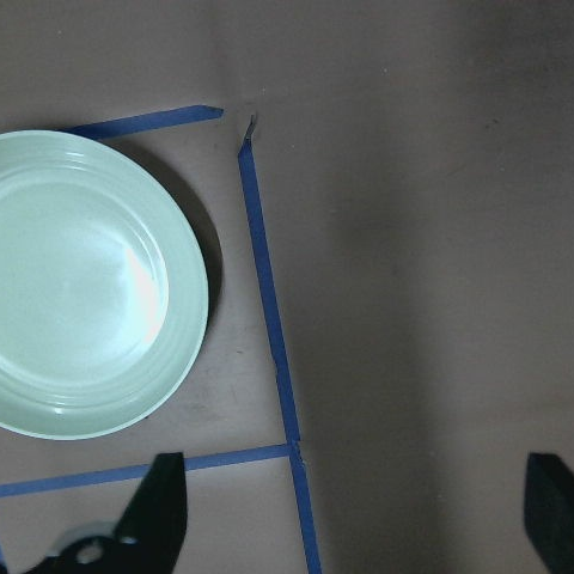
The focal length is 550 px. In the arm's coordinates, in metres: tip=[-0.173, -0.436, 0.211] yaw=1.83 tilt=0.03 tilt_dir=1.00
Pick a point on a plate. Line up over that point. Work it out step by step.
Plate: at (59, 274)
Spot straight below the gripper: (310, 329)
Offset right in the picture ≈ -0.165 m
Offset up in the picture ≈ 0.042 m
Picture right, in the arm's axes = (cos(yaw), sin(yaw)) = (cos(1.83), sin(1.83)) = (-0.256, 0.967)
Picture up, in the arm's axes = (-sin(yaw), cos(yaw)) = (-0.967, -0.256)
Move = offset right × picture right + offset up × picture up = -0.165 × (-0.256, 0.967) + 0.042 × (-0.967, -0.256) = (0.002, -0.170) m
Target = tip + move = (-0.173, -0.436) + (0.002, -0.170) = (-0.171, -0.606) m
Distance to move = √(0.002² + (-0.170)²) = 0.170 m
Lined up already (within 0.02 m)? 0.170 ≥ 0.02, so no
